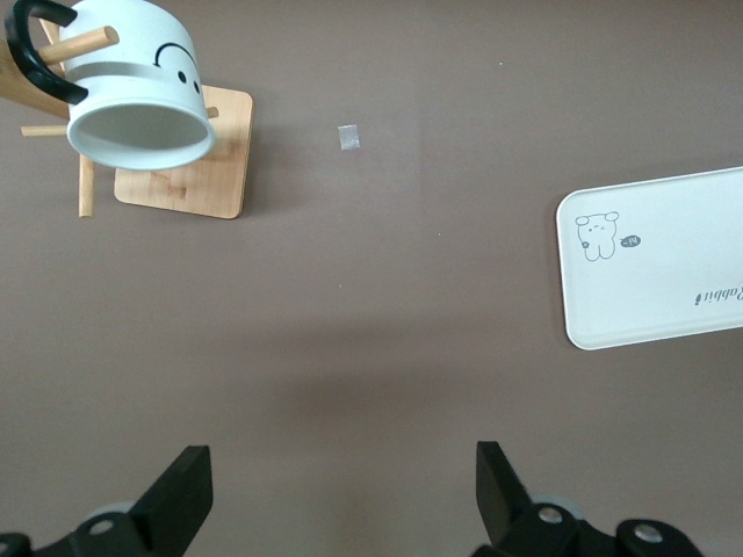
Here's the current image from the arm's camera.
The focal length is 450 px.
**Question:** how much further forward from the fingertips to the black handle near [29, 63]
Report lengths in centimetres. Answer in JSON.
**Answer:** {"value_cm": 10.8}

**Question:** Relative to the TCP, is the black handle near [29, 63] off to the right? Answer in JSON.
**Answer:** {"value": false}

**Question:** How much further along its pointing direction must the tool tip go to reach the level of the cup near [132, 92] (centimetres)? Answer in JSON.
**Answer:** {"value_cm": 13.0}

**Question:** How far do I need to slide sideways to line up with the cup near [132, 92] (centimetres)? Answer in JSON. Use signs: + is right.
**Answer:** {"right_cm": -14.1}

